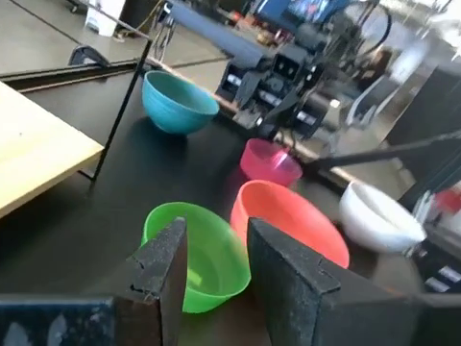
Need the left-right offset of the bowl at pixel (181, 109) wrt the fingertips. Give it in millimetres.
25 millimetres left
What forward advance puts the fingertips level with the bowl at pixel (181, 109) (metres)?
0.43 metres
